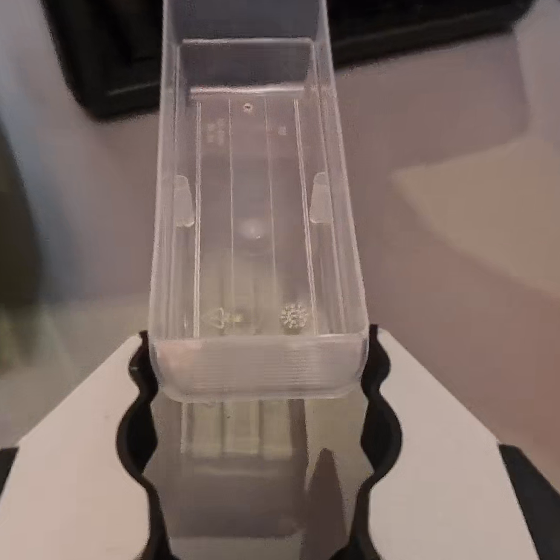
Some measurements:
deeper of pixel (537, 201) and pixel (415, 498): Pixel (537, 201).
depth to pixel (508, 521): 0.071 m.
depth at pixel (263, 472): 0.174 m.
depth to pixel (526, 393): 0.206 m.
